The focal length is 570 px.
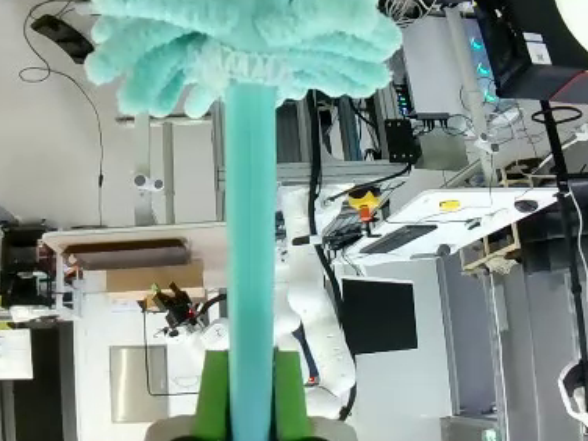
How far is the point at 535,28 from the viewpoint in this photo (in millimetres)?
1660

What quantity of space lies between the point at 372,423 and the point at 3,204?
14.488ft

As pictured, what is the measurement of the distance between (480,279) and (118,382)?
13.272ft

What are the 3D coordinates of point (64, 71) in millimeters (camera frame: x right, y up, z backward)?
(-1003, 665, -2303)

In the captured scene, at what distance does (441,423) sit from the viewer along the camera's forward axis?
241.69 inches

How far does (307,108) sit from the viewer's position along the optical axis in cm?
180.0

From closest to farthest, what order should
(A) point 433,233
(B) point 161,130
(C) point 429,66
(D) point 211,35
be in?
(D) point 211,35 < (C) point 429,66 < (A) point 433,233 < (B) point 161,130

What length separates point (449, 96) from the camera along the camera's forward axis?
2.010m

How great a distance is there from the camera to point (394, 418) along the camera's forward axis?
19.836ft

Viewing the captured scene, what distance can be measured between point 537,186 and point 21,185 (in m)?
3.244

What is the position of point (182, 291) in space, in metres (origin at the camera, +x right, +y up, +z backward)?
(-0.384, -0.246, -1.921)

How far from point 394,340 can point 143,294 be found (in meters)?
1.401

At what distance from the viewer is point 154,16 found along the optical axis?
0.099 metres

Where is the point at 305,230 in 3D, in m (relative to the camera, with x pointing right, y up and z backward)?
(0.037, -0.032, -1.763)

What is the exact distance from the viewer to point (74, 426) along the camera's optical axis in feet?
19.069

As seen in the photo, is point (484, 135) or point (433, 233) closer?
point (484, 135)

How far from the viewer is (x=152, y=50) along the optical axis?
107 millimetres

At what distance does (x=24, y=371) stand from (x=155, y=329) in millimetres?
1718

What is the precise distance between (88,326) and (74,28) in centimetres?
469.6

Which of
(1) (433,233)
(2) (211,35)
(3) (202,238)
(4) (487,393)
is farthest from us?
(4) (487,393)

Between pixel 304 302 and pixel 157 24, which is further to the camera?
pixel 304 302

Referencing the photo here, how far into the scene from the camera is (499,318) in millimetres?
5298
